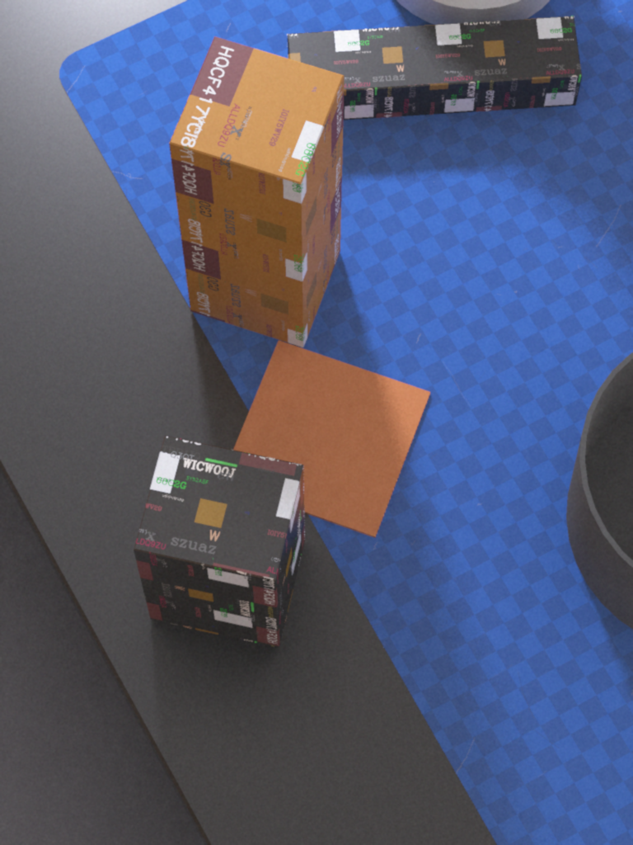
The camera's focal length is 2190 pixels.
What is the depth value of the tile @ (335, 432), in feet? 4.3 feet.
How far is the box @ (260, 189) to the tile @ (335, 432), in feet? 0.7 feet.
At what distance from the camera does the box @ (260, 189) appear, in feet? 3.8 feet.
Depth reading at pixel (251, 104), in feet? 3.8 feet.
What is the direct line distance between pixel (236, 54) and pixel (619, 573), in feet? 1.2 feet.
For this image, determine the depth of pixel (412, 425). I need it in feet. 4.3 feet.
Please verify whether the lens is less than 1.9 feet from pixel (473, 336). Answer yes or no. No.
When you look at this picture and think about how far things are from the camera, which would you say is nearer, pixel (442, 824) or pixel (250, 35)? Pixel (442, 824).
